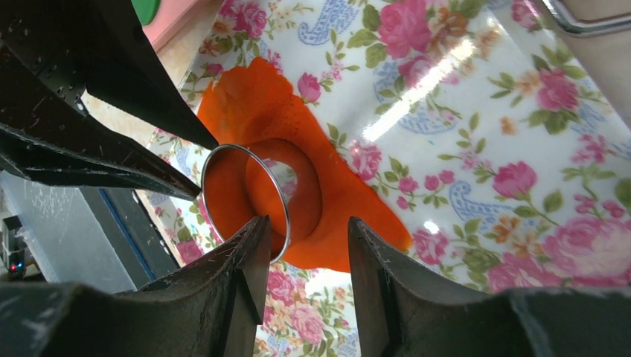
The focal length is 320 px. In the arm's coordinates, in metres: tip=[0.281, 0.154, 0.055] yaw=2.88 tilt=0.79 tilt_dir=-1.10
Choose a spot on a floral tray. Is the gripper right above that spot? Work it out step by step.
Floral tray: at (443, 76)
Spot straight below the gripper: (347, 199)
Offset right in the image ≈ 0.045 m
Offset up in the image ≈ 0.066 m
Image right, in the arm's axes = (cos(yaw), sin(yaw)) = (cos(2.88), sin(2.88)) = (-0.966, 0.259)
Image up, in the arm's axes = (-sin(yaw), cos(yaw)) = (-0.259, -0.966)
Move = offset right × image right + offset up × image up = 0.045 × (-0.966, 0.259) + 0.066 × (-0.259, -0.966) = (-0.061, -0.052) m
Goal = tip + move = (0.281, 0.154) + (-0.061, -0.052) = (0.220, 0.102) m
Length of the move = √((-0.061)² + (-0.052)²) = 0.080 m
Lined up (within 0.02 m)? 0.080 ≥ 0.02, so no
